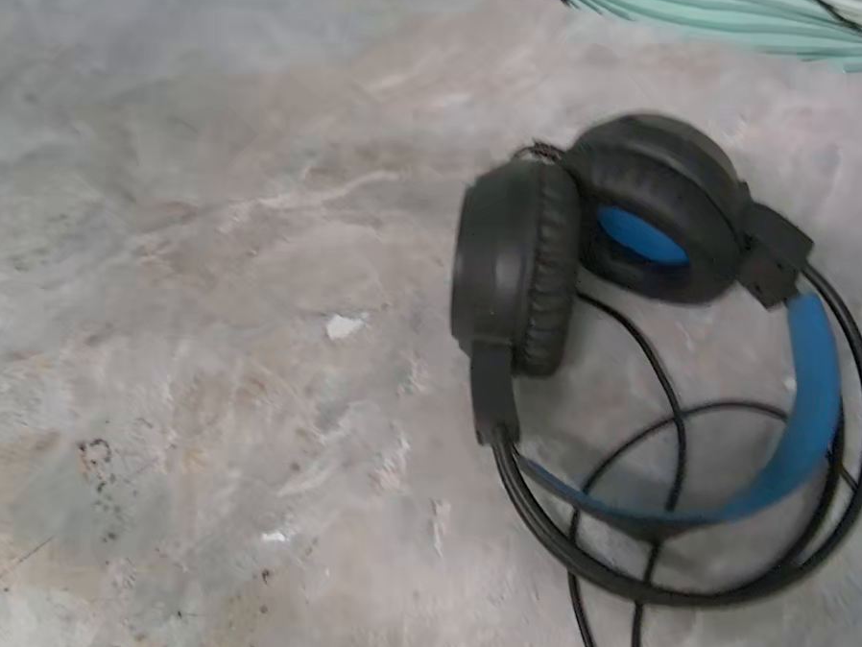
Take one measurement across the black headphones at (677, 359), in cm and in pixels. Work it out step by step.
Actual size ≈ 17.5 cm
Edges: (473, 409), (828, 323)
Apparent size = √((828 − 473)² + (409 − 323)²) = 365 px
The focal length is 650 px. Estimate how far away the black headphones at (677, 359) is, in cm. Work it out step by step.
Depth = focal length × actual size ÷ apparent size = 650 × 17.5 ÷ 365 = 31.2 cm
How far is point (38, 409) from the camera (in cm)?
35.2
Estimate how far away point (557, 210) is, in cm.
28.2
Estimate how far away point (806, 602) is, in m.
0.293
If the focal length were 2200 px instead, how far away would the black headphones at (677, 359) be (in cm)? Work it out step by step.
Depth = focal length × actual size ÷ apparent size = 2200 × 17.5 ÷ 365 = 105.5 cm
